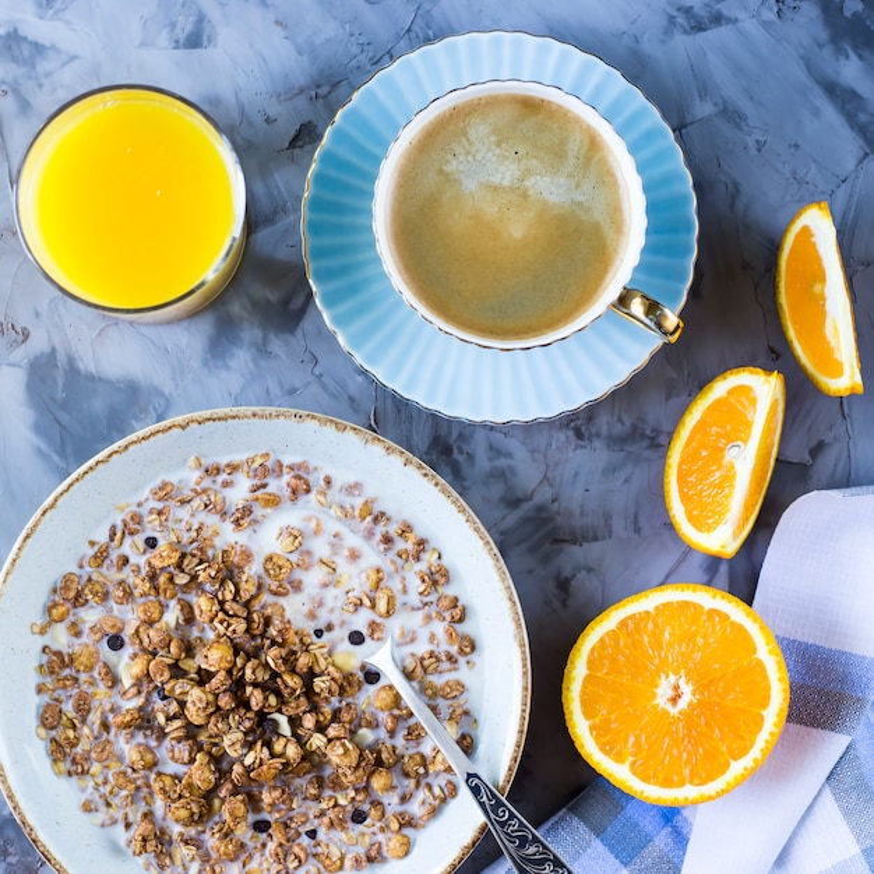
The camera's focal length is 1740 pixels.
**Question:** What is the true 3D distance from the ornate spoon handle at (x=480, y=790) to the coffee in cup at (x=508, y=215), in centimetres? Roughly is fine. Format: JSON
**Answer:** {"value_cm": 19}

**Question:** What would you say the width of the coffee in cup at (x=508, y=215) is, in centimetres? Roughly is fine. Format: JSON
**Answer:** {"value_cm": 8}

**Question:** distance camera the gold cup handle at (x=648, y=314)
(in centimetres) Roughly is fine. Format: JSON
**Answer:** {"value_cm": 54}

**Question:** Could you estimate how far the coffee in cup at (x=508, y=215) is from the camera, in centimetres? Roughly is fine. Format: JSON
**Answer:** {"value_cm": 55}

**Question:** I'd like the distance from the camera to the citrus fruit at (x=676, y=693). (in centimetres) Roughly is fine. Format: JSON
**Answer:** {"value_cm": 59}

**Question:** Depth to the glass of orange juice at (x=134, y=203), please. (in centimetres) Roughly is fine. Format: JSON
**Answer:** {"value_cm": 58}

